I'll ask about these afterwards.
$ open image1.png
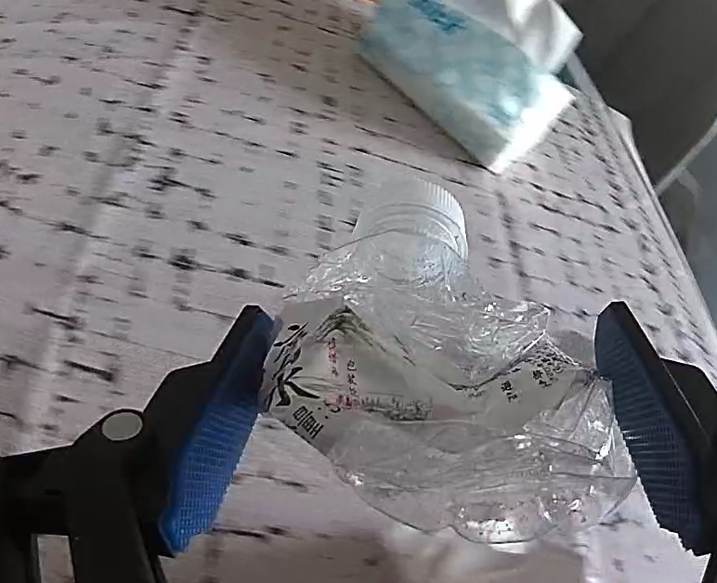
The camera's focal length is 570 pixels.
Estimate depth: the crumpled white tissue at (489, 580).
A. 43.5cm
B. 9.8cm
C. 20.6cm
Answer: C
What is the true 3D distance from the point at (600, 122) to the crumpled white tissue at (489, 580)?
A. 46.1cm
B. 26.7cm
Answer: A
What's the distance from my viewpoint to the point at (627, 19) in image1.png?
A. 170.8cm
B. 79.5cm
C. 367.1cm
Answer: B
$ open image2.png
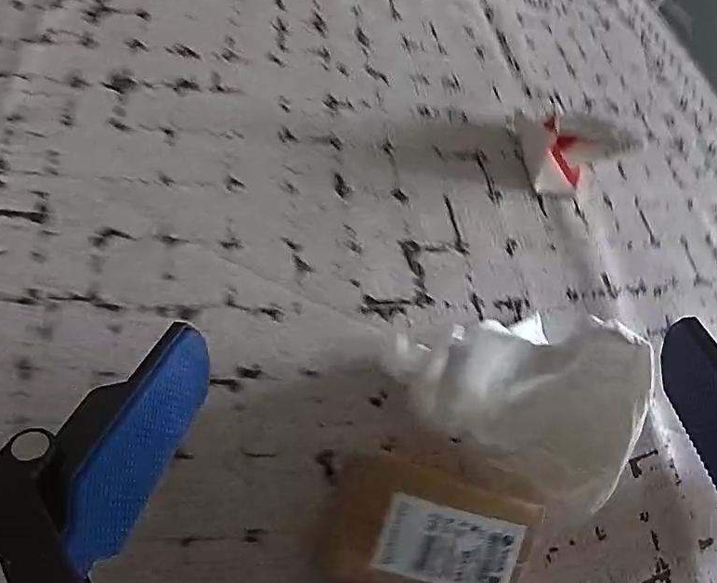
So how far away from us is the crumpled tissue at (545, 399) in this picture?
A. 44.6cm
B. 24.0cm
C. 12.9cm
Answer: C
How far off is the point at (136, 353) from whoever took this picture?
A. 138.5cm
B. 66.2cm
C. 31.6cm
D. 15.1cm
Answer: D
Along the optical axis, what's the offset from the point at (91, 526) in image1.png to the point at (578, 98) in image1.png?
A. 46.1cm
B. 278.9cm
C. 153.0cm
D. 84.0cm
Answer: A
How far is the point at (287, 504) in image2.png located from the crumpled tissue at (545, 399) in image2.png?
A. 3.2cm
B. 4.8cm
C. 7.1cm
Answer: C
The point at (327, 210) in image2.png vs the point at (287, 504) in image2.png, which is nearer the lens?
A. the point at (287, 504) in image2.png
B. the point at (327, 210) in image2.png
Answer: A
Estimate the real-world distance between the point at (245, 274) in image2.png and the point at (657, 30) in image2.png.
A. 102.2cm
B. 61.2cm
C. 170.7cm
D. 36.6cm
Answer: D
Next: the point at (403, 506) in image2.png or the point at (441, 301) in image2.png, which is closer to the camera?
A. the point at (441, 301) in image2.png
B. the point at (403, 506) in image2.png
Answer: B
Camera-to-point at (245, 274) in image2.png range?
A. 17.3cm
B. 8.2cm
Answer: A
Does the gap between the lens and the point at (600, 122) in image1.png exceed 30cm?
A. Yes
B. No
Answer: A
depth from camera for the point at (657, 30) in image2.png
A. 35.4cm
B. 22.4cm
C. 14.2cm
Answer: A
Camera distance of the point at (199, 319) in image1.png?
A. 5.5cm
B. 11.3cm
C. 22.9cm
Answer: C
